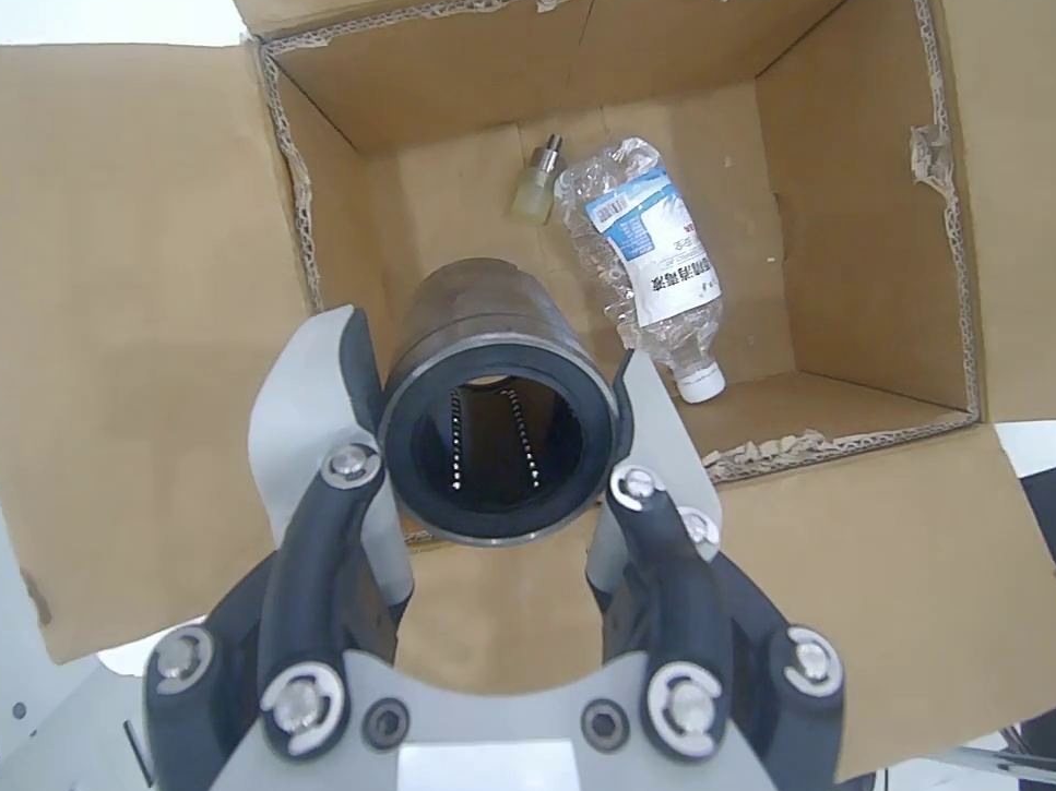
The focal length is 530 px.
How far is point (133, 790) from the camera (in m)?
0.715
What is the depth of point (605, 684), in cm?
6.5
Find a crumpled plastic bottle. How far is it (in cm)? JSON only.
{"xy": [649, 251], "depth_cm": 32.3}
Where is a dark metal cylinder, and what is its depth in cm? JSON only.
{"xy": [476, 303], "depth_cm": 11.3}
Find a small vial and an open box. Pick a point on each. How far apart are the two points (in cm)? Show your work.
Small vial: at (534, 193), depth ≈ 35.5 cm
Open box: at (861, 231), depth ≈ 29.8 cm
Difference in the image plane ≈ 19.2 cm
Depth difference = 35.5 - 29.8 = 5.7 cm
Distance = √(difference in the image plane² + depth difference²) = √(19.2² + 5.7²) = 20.0 cm
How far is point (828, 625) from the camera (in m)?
0.210
